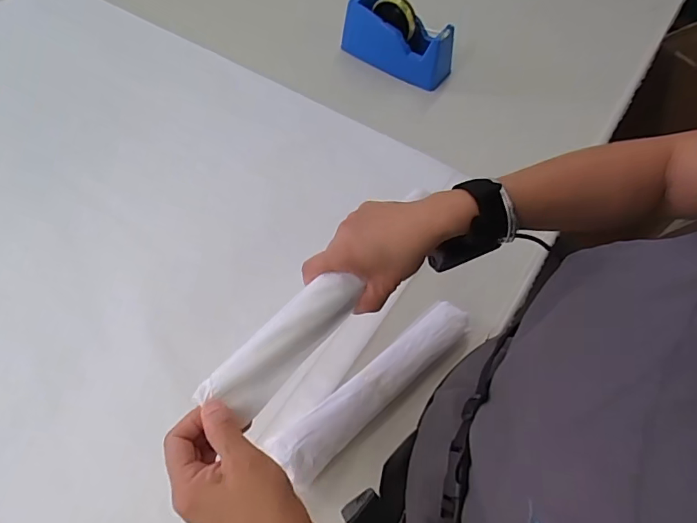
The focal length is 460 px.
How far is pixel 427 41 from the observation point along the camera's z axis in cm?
81.6

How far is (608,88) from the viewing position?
1.325 metres

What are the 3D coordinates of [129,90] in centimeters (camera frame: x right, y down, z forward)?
(-38.6, -30.0, 77.4)

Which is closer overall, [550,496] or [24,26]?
[550,496]

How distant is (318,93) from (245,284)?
888mm

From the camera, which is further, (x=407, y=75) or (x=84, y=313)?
(x=407, y=75)

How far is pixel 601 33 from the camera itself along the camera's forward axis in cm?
127.8

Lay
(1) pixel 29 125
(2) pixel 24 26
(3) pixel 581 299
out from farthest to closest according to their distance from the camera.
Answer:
1. (2) pixel 24 26
2. (1) pixel 29 125
3. (3) pixel 581 299

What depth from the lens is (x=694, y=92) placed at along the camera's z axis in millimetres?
1256

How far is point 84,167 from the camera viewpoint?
70.7 centimetres

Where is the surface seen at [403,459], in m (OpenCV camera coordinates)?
(0.056, 0.204, 0.485)

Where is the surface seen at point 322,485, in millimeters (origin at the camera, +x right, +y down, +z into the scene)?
(-30, 248, 517)

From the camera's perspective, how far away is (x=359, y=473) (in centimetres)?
53.2

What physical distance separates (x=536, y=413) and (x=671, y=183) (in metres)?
0.239

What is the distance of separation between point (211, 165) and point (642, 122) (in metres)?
1.205

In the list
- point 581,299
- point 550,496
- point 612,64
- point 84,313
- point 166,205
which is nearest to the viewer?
point 550,496

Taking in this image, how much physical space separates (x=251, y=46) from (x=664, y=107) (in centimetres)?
114.7

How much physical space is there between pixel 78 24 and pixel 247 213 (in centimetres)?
57.6

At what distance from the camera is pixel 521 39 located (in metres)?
1.274

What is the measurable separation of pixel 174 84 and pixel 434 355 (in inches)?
24.91

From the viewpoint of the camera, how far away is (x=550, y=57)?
1299 millimetres

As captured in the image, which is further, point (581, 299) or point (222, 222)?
point (222, 222)

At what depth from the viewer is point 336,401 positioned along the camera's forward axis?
1.691ft
